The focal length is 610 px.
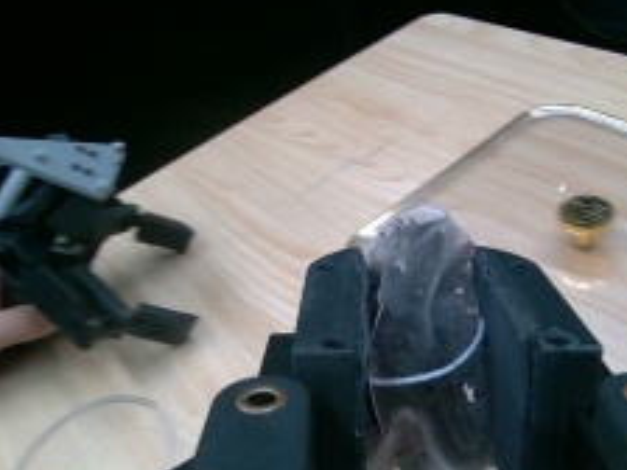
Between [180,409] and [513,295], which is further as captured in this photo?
[180,409]

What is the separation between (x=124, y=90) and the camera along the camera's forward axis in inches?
47.96

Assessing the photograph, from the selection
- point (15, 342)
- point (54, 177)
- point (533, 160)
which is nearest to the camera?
point (54, 177)

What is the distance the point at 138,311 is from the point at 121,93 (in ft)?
3.063

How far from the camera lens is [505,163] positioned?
1.510 feet

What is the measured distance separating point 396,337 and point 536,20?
172.5 centimetres

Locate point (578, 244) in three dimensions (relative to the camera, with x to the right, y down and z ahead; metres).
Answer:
(0.169, 0.006, 0.376)

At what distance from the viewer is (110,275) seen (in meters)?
0.485

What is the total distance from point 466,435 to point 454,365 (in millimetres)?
11

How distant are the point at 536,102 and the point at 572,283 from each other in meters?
0.216

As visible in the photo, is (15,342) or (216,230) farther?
(216,230)

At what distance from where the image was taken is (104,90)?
46.98 inches

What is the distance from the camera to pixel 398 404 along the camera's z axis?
9.2 cm

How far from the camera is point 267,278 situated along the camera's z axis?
43.6 centimetres

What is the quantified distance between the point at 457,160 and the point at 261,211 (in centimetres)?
16.1

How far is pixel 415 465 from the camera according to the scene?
0.093m

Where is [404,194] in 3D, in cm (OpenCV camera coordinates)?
(7.0, -3.1, 46.4)

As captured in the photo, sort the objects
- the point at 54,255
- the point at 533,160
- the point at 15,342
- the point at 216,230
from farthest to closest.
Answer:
1. the point at 216,230
2. the point at 533,160
3. the point at 15,342
4. the point at 54,255

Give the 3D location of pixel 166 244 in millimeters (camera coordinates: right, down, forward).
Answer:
(-111, 8, 475)

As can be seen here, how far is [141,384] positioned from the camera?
39.2 cm

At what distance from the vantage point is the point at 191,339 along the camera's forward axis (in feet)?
1.343

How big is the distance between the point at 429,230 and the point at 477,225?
320 mm
